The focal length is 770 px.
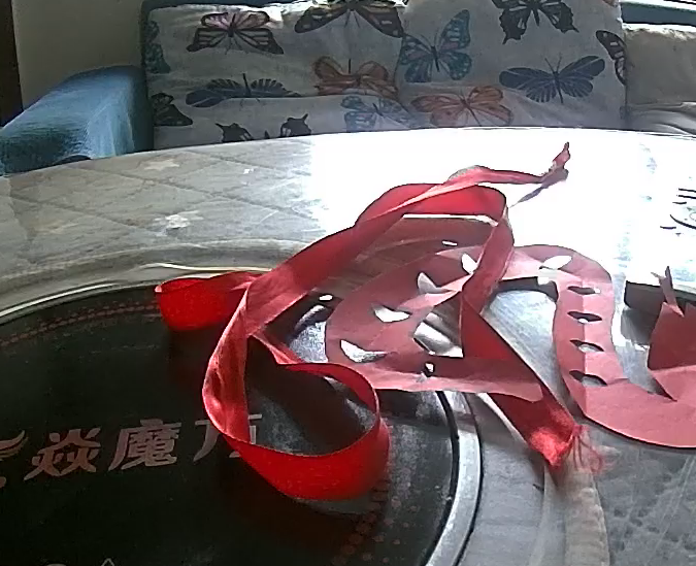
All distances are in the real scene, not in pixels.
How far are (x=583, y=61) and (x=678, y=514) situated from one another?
5.679 feet

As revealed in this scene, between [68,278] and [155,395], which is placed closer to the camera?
[155,395]

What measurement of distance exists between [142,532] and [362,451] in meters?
0.061

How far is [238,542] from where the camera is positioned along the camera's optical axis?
179mm

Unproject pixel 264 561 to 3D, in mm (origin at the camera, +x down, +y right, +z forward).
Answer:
(65, -21, 173)

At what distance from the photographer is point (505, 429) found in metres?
0.214

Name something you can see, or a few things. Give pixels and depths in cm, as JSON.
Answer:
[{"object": "black hob", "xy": [44, 500], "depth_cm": 19.8}, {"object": "sofa", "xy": [416, 57], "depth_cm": 169.5}]

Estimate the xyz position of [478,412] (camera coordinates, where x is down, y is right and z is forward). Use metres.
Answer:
(0.038, 0.039, 0.223)

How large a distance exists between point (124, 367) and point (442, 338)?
0.110 meters

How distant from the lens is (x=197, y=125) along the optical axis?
161.2cm

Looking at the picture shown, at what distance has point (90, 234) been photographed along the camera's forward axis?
0.380m

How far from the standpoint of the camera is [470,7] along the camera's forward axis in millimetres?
1686

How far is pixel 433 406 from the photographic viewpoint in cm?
22.6

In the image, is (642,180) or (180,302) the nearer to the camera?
(180,302)

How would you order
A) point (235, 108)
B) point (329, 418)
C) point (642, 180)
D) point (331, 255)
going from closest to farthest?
point (329, 418)
point (331, 255)
point (642, 180)
point (235, 108)

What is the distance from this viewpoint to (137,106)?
160.0 cm

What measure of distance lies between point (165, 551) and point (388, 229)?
0.591 ft

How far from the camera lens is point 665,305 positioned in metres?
0.246
